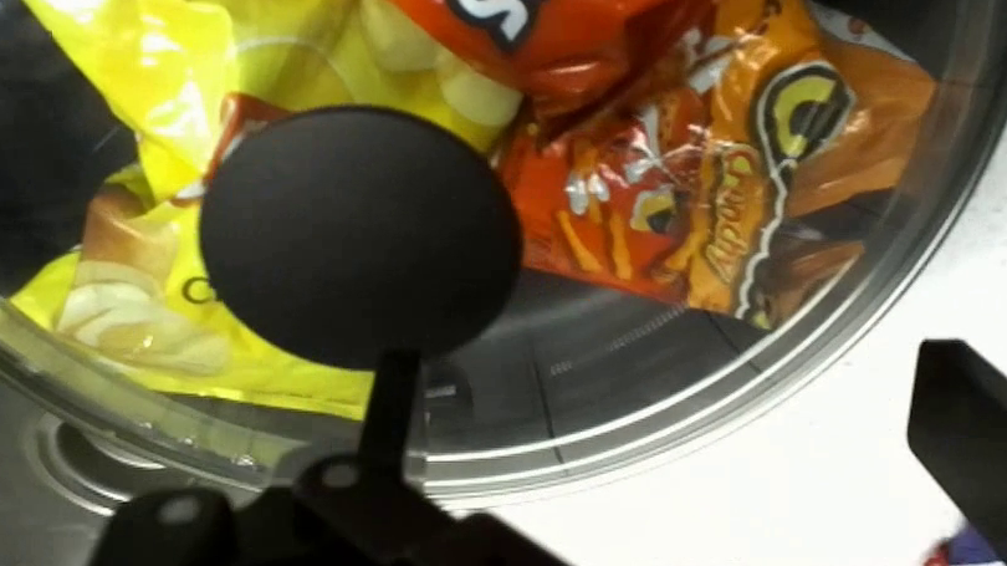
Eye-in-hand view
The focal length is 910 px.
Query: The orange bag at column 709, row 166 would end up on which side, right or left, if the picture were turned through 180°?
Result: left
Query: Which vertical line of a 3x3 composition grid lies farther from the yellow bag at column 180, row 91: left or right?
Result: right
